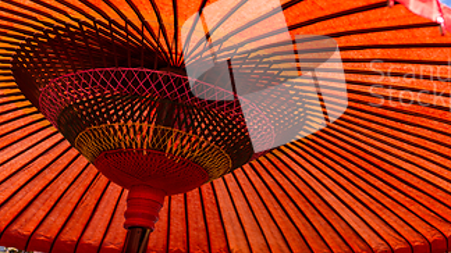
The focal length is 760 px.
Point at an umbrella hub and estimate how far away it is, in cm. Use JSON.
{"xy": [135, 110], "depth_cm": 196.6}
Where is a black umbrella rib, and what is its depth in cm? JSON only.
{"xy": [450, 135], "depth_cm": 224.8}
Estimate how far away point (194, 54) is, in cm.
204.7
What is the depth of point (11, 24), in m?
2.062
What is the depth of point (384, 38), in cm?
196.8
